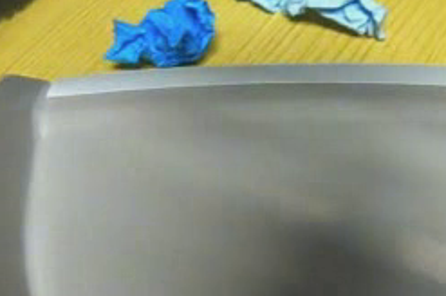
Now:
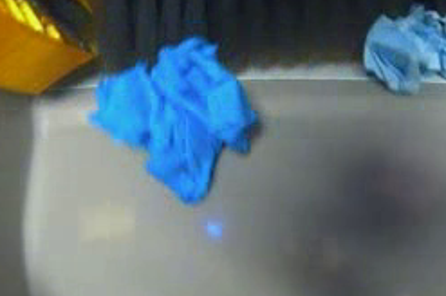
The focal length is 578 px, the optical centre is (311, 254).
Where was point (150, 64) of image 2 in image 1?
moved
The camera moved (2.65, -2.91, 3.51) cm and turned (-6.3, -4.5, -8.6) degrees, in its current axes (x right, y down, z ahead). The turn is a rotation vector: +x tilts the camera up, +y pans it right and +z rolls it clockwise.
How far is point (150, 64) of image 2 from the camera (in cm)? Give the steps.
Same point in image 1: it moved, so can't triangulate
Depth by eye ~ 16.9 cm
